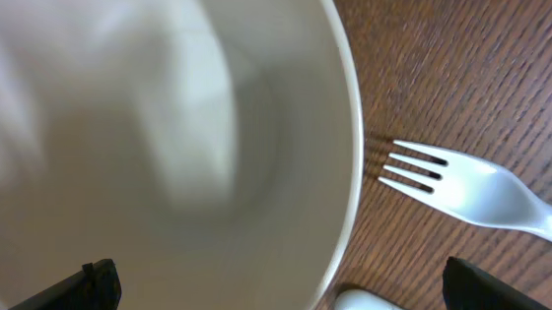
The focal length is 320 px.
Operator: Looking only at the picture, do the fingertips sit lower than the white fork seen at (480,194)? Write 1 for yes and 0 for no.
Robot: 1
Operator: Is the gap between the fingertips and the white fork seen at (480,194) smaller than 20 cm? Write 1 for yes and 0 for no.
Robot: 1
